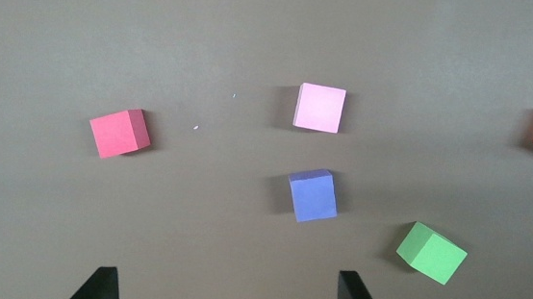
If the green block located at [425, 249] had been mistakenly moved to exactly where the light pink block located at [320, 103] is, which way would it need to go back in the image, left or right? Right
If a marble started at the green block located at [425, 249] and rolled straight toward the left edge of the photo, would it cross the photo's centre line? Yes
